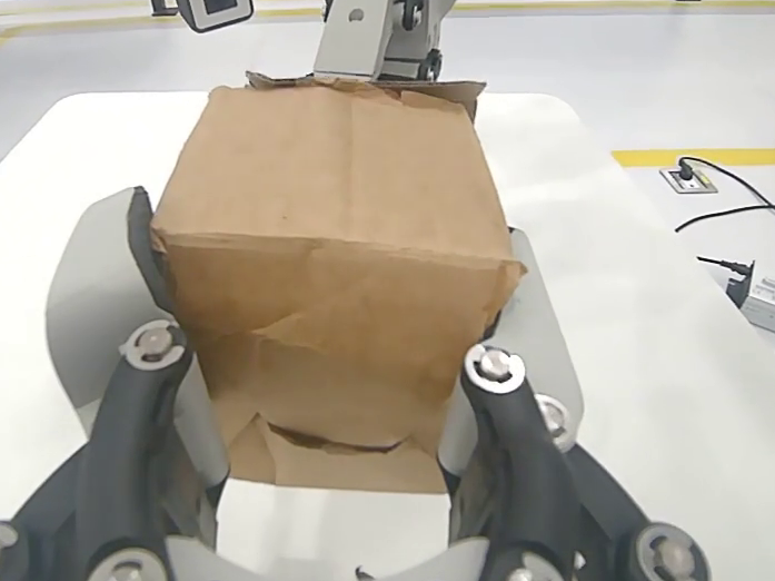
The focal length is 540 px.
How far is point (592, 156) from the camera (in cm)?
51.9
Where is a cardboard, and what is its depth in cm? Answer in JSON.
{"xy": [333, 229], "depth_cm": 9.7}
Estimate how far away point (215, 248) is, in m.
0.096
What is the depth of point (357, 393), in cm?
11.0
